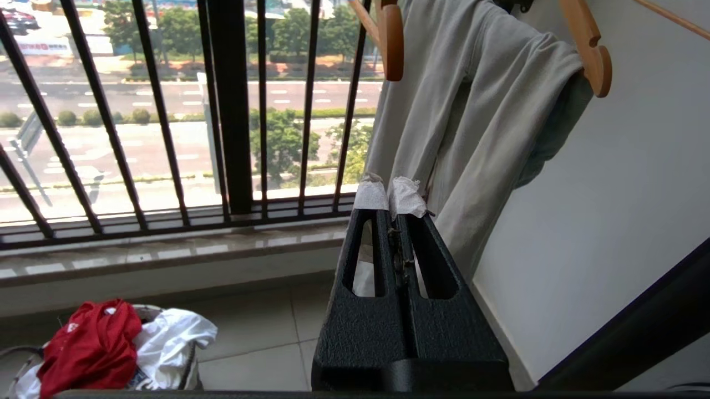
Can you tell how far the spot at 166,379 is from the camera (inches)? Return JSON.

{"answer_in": 28.8}

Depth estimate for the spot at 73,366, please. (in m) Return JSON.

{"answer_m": 0.683}

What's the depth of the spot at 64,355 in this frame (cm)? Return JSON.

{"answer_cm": 69.7}

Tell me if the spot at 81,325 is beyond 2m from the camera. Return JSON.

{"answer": false}

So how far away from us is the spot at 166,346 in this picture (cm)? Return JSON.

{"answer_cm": 76.8}

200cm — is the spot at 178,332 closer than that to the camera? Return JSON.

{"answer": true}

